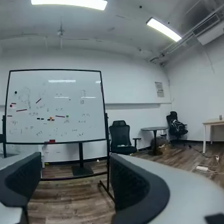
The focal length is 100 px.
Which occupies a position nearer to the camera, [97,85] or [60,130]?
[60,130]

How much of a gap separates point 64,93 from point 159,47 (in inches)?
152.03

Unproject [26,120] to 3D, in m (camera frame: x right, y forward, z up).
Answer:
(-0.921, 0.816, -0.117)

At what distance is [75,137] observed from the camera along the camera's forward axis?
1079 mm

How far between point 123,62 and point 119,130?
2.17m

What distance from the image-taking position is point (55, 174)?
158.8 cm

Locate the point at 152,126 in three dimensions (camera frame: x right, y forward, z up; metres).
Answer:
(1.389, 3.542, -0.477)

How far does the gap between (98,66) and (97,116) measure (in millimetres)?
2017

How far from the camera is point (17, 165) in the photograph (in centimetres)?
4.4

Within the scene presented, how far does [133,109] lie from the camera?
319.5cm

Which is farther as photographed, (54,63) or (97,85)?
(54,63)

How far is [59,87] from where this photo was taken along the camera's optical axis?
1035mm

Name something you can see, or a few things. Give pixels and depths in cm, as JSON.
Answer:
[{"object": "whiteboard", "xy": [55, 106], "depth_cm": 99.5}, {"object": "small wall notice", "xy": [161, 90], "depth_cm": 390.3}]

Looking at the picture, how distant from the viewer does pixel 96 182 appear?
157.5 centimetres

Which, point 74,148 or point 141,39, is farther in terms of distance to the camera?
point 141,39

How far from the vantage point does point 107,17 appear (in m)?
1.90

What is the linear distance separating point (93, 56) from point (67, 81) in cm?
199.2

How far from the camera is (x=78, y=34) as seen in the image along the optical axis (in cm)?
201.5
